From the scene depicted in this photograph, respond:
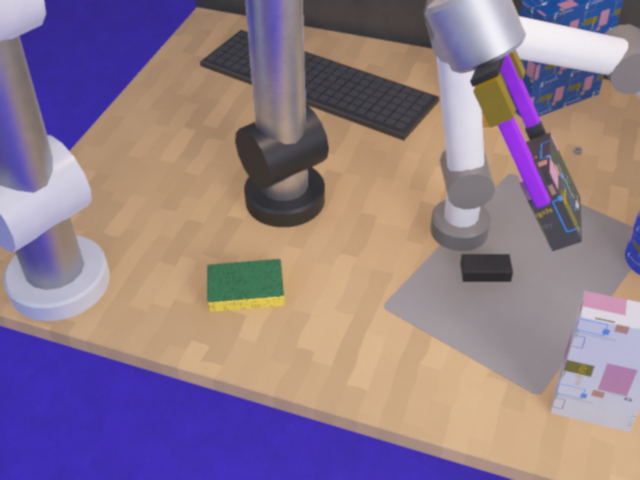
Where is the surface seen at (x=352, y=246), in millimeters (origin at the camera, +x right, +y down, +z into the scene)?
(48, 10, 1259)

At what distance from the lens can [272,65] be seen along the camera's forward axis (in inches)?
43.68

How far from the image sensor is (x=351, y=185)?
1.355 m

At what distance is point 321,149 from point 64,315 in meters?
0.429

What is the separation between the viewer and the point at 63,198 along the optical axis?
107.1 centimetres

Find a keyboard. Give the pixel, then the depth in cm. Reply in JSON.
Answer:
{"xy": [338, 89], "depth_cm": 151.3}

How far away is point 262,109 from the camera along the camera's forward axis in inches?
46.02

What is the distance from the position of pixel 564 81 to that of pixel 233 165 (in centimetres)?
57.8

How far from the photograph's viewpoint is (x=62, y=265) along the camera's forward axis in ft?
3.751

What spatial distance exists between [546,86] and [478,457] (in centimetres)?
69.1

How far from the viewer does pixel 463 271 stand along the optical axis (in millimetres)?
1194

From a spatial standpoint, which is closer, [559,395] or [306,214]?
[559,395]

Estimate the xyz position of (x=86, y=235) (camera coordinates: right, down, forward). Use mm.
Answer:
(-353, -7, 1286)

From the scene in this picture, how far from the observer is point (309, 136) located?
1.220 m

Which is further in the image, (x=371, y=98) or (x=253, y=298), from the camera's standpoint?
(x=371, y=98)

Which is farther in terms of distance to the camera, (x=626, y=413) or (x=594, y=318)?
(x=626, y=413)

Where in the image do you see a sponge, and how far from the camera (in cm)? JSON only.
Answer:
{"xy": [245, 285], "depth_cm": 117.3}

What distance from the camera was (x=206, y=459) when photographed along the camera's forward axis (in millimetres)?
1831

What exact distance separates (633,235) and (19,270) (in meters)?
0.859
